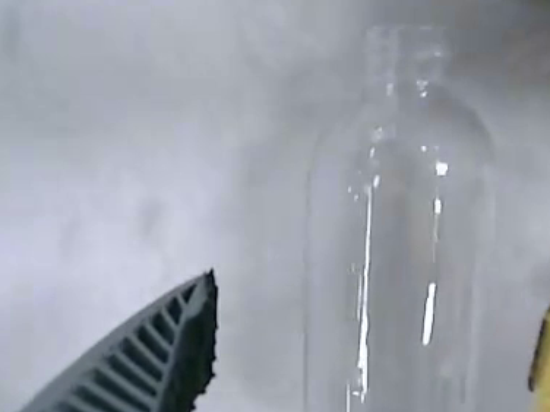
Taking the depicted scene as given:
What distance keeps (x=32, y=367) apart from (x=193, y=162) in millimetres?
71

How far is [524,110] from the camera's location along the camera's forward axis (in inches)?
6.55

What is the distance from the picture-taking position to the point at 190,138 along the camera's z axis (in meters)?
0.17

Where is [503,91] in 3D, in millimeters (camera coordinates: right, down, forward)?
(57, -29, 165)

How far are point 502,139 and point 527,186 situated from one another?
0.01 m

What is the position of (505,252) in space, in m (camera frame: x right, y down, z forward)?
(0.060, 0.012, 0.174)

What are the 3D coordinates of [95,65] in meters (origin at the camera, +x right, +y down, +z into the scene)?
(-0.044, -0.035, 0.161)

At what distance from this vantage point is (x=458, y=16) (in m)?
0.16

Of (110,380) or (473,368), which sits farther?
(473,368)

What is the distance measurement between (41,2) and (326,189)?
0.08 metres

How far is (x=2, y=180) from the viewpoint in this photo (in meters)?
0.17

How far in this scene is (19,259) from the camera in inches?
6.75

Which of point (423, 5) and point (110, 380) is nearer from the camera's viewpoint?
point (110, 380)

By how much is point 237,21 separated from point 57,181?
2.39 inches

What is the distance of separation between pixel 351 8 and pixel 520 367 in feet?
0.35

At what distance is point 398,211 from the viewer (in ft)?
0.55

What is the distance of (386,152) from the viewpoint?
165 millimetres

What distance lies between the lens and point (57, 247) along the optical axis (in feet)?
0.56

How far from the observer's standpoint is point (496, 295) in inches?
6.97

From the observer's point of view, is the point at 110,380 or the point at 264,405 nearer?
the point at 110,380

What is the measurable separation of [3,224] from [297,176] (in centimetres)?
7.6
